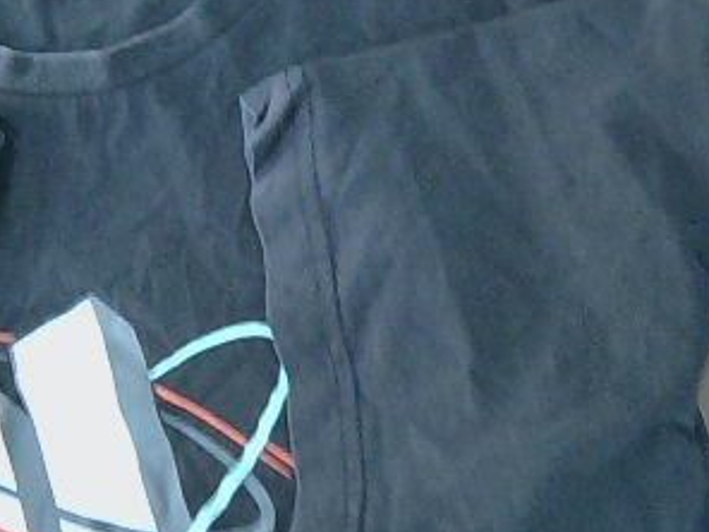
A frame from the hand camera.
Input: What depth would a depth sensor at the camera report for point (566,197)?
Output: 13.2 inches.
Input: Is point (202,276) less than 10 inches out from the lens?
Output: No.
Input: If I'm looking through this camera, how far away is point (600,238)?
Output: 12.9 inches.
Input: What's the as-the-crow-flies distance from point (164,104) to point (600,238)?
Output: 6.5 inches.
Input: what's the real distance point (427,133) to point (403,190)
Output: 0.8 inches.
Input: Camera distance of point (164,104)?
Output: 15.6 inches.
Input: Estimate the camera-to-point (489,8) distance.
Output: 14.1 inches.
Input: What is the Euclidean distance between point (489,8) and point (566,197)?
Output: 2.7 inches.
